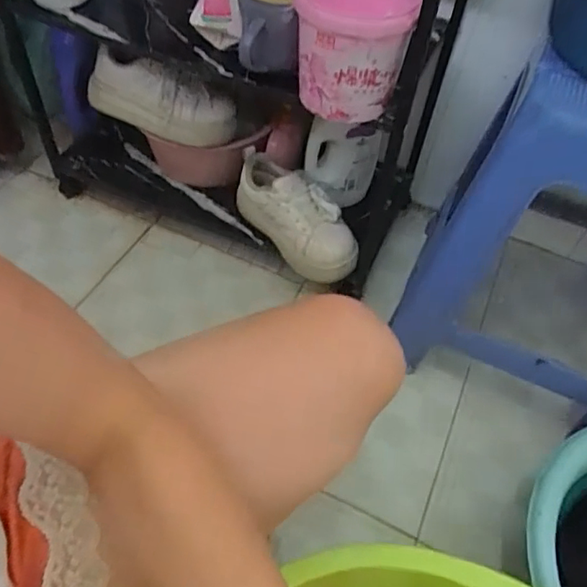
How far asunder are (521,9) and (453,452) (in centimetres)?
62.0

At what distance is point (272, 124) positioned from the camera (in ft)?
2.953

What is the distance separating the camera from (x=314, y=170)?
905 millimetres

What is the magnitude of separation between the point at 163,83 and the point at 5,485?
62.3cm

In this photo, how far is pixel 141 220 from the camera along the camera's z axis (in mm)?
976

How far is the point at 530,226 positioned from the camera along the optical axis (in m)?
1.006

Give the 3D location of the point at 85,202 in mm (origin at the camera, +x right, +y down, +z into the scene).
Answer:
(-380, -167, 988)

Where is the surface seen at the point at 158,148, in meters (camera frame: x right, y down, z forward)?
(-0.235, -0.254, 0.940)

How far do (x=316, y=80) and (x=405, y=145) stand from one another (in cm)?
43.3

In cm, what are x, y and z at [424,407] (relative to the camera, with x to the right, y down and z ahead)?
(18.9, 16.3, 79.9)

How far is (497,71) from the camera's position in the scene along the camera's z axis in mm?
857

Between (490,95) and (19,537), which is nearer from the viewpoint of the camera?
(19,537)

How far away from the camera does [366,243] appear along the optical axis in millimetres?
1008

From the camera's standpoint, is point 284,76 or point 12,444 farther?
point 284,76

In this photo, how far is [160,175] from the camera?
98.6 cm

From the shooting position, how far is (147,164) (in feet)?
3.283

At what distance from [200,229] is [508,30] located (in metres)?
0.574

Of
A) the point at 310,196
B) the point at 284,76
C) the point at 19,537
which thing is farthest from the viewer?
the point at 310,196

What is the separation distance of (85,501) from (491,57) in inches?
32.17

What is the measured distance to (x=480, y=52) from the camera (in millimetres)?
837

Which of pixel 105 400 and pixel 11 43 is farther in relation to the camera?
pixel 11 43

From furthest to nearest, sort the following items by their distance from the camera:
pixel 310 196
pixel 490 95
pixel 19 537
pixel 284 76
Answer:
pixel 490 95, pixel 310 196, pixel 284 76, pixel 19 537

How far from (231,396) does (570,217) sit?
79.7 cm
